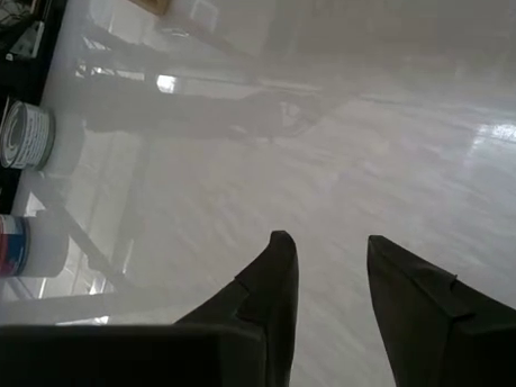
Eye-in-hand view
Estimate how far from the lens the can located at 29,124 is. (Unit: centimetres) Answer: About 46.1 cm
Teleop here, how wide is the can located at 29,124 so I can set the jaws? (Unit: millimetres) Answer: About 66 mm
